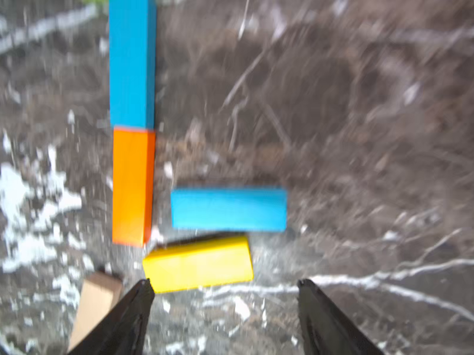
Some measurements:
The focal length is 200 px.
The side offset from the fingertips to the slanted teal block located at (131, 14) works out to 67 millimeters to the left.
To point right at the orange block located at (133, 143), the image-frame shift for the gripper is up.
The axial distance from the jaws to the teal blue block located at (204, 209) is 66 millimeters.
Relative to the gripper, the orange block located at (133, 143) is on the left.
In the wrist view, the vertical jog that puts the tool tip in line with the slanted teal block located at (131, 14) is 122 millimeters up.
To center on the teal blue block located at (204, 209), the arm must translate left.
